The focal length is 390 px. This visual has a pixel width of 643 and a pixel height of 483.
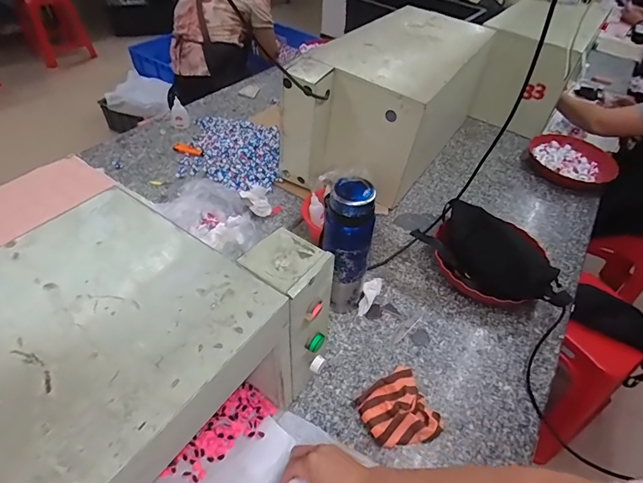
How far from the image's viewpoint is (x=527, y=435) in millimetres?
606

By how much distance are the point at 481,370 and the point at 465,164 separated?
0.656 metres

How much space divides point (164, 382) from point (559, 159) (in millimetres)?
1216

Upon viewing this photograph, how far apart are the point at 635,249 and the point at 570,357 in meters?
0.673

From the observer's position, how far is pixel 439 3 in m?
1.836

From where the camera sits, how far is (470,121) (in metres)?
1.323

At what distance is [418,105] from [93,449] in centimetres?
73.0

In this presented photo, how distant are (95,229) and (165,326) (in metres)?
0.174

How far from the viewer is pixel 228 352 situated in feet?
1.229

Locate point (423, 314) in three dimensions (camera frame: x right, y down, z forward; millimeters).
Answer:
(203, 144, 753)

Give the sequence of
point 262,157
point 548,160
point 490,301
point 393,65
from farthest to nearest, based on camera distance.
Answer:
point 548,160
point 262,157
point 393,65
point 490,301

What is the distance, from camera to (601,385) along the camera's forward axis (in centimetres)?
102.6

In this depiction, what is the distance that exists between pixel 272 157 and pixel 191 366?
0.738m

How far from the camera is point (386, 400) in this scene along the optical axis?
0.628 metres

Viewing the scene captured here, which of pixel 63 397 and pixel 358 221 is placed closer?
pixel 63 397

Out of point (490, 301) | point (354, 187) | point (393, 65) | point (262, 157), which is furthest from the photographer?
point (262, 157)

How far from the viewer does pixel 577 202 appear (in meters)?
1.024

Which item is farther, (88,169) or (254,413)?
(88,169)

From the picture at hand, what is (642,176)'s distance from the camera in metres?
1.137

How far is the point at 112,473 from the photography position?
0.303 m

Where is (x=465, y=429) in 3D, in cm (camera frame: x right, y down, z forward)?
(23.2, 30.1, 60.8)

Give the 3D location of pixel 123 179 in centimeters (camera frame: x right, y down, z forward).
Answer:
(-49.2, -15.5, 100.5)

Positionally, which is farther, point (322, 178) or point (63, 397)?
point (322, 178)
